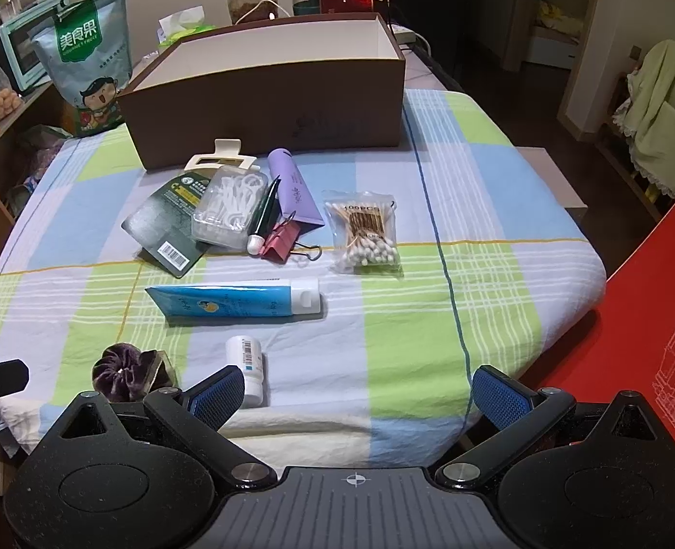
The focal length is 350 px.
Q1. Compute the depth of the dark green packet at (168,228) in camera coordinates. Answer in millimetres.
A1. 329

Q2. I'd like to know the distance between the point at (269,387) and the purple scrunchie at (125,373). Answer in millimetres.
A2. 108

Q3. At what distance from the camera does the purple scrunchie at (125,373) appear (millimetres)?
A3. 218

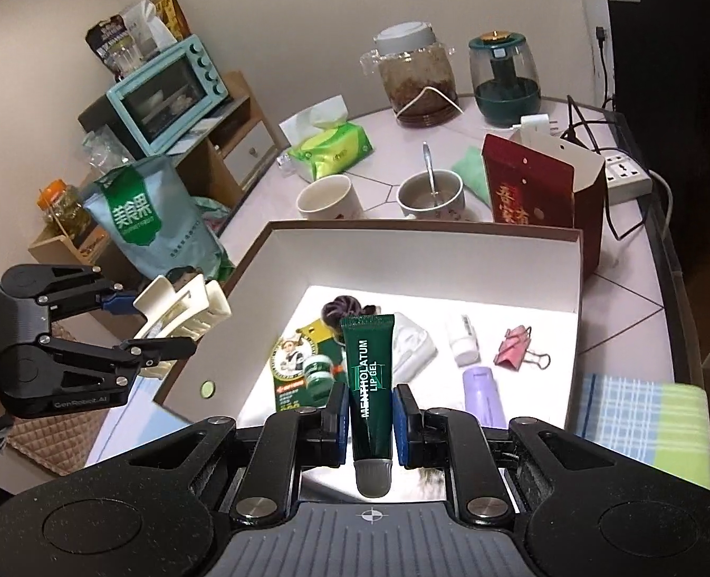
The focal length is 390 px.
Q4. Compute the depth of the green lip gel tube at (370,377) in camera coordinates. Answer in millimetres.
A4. 127

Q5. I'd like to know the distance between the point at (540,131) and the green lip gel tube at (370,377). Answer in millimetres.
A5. 607

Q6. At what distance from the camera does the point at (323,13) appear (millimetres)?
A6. 1021

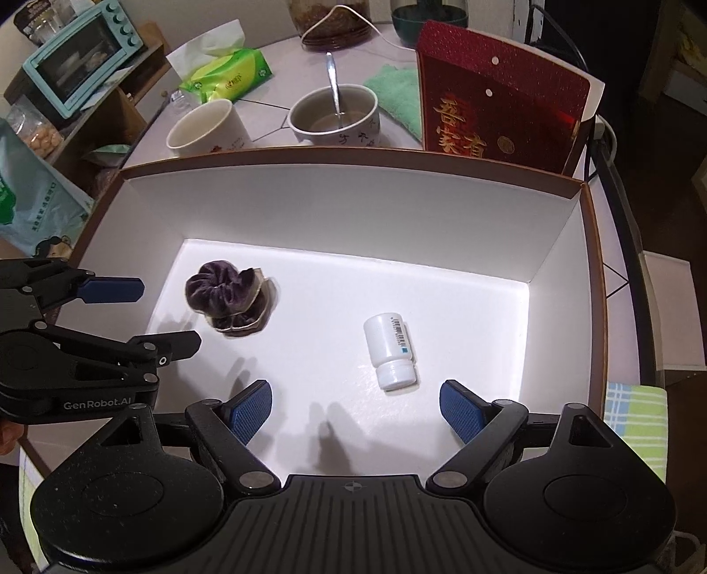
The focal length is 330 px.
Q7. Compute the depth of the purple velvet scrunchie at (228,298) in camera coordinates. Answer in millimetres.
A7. 236

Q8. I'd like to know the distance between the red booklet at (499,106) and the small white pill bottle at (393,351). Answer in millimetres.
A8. 162

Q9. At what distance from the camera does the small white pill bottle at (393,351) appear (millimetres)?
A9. 209

